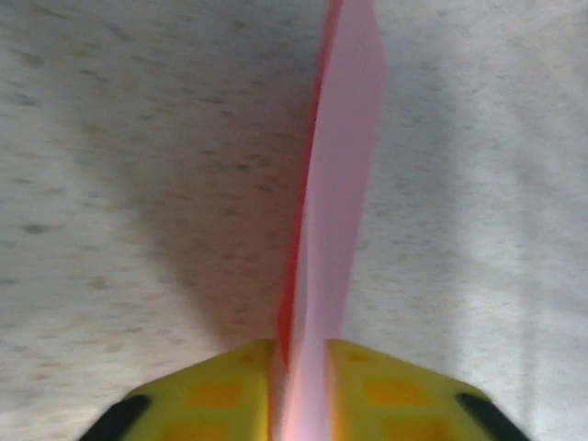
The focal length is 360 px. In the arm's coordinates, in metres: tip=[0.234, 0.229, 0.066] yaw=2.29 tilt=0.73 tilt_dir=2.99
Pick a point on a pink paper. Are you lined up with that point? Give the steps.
Pink paper: pixel (335, 184)
Going straight down, the gripper lands at: (219, 313)
Gap right in the image: about 0.057 m
Gap up in the image: about 0.053 m
Image right, in the arm's axes = (cos(yaw), sin(yaw)) = (cos(2.29), sin(2.29)) = (-0.659, 0.752)
Image up, in the arm's axes = (-sin(yaw), cos(yaw)) = (-0.752, -0.659)
Move = gap right * image right + gap up * image up = 0.057 * (-0.659, 0.752) + 0.053 * (-0.752, -0.659) = (-0.077, 0.008) m
Goal = tip + move = (0.234, 0.229) + (-0.077, 0.008) = (0.157, 0.237) m
Length of the move = sqrt((-0.077)^2 + 0.008^2) = 0.077 m
Lined up (within 0.02 m)? 0.077 >= 0.02, so no
